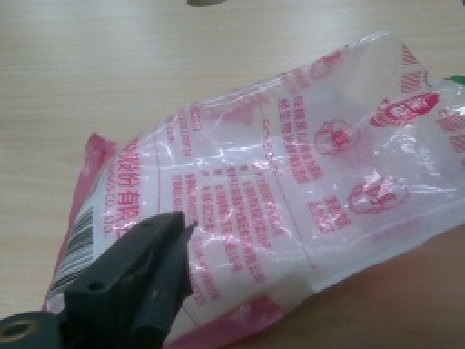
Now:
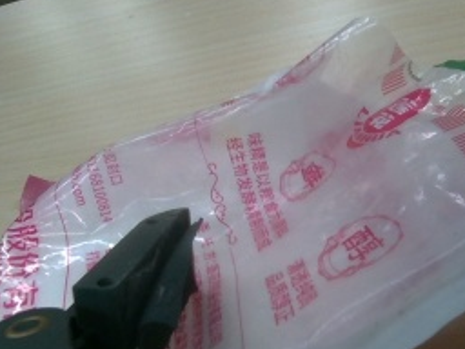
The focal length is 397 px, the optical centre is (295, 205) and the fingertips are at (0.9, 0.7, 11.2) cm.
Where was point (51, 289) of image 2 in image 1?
[149, 197]
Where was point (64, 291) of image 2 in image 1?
[158, 200]
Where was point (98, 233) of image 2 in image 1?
[180, 163]
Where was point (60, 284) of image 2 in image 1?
[155, 195]
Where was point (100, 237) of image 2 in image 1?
[182, 165]
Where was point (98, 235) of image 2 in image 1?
[180, 164]
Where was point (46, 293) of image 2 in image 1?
[145, 199]
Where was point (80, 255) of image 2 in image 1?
[167, 177]
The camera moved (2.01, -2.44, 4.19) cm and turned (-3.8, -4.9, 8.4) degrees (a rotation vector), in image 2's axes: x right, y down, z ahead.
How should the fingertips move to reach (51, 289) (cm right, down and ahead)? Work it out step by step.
In image 1: (149, 197)
Lens distortion: small
With the camera's turn undone = (149, 197) rotated by (3.8, 4.9, -8.4) degrees = (185, 190)
Disparity in x = 185 − 51 = 134 px
Pixels from centre = 185 − 295 = -110 px
Depth = (focal length × move right − pixels from centre × move ahead) / disparity = (397 × 2.01 − (-110) × 4.19) / 134 = (797.97 − (-460.9)) / 134 = 1258.87 / 134 = 9.4 cm
Right of the camera = (x − centre x) × depth / focal length = (51 − 295) × 9.4 / 397 = -5.8 cm
Down from the camera = (y − centre y) × depth / focal length = (289 − 205) × 9.4 / 397 = 2.0 cm
Offset = (right, down, depth) − fingertips = (-5.8, 2.0, 9.4) − (0.9, 0.7, 11.2) = (-6.7, 1.3, -1.8) cm
Between the fingers? no
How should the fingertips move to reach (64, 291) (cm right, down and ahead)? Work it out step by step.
In image 1: (158, 200)
Lens distortion: small
With the camera's turn undone = (158, 200) rotated by (3.8, 4.9, -8.4) degrees = (194, 191)
Disparity in x = 194 − 64 = 130 px
Pixels from centre = 194 − 295 = -101 px
Depth = (focal length × move right − pixels from centre × move ahead) / disparity = (397 × 2.01 − (-101) × 4.19) / 130 = (797.97 − (-423.19)) / 130 = 1221.16 / 130 = 9.4 cm
Right of the camera = (x − centre x) × depth / focal length = (64 − 295) × 9.4 / 397 = -5.5 cm
Down from the camera = (y − centre y) × depth / focal length = (291 − 205) × 9.4 / 397 = 2.0 cm
Offset = (right, down, depth) − fingertips = (-5.5, 2.0, 9.4) − (0.9, 0.7, 11.2) = (-6.4, 1.3, -1.8) cm
Between the fingers? no
